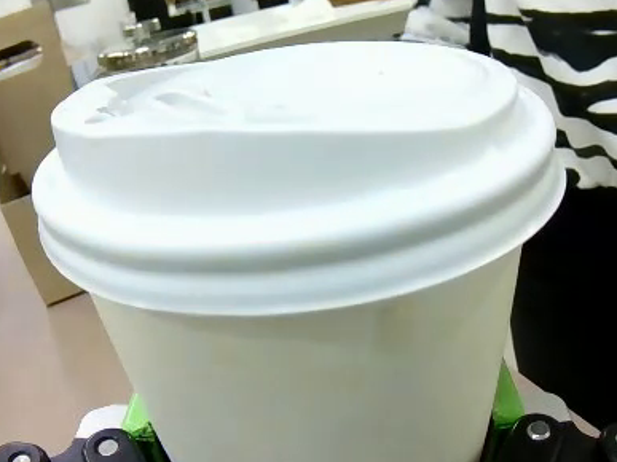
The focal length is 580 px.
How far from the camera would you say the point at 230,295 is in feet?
0.224

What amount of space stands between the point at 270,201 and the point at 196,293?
0.014 m

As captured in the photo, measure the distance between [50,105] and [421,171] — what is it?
1.530 ft

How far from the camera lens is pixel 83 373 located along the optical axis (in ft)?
1.159

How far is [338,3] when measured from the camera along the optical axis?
5.939 feet

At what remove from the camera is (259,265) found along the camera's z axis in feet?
0.221

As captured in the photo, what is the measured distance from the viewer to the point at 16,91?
439 mm

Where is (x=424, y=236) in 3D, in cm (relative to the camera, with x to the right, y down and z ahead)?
(1.4, 0.1, 6.9)

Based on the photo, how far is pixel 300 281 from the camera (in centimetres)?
6.8

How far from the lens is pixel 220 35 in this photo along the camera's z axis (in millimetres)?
1600

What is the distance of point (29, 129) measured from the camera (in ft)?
1.501

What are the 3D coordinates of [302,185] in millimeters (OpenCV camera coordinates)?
(-1, -5, 68)

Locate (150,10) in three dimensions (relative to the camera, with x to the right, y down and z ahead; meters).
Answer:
(-1.189, -1.663, 4.063)

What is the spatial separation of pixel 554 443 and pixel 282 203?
7.2cm

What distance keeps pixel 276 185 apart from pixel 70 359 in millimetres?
352

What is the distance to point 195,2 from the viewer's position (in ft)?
15.692

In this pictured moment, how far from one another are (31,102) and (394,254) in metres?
0.467
